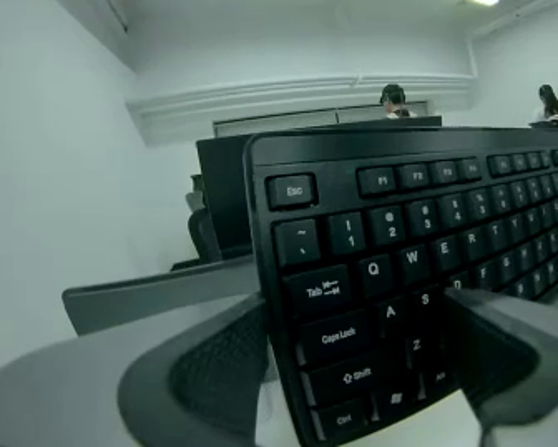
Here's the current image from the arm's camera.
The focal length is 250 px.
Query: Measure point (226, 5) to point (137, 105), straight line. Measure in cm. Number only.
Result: 168.1
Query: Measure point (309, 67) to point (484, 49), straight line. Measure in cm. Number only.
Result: 299.7
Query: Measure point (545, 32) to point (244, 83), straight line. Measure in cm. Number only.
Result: 418.6
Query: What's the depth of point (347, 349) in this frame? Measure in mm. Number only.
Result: 88
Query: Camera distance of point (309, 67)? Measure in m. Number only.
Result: 2.912
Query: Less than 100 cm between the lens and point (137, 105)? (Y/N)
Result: N.
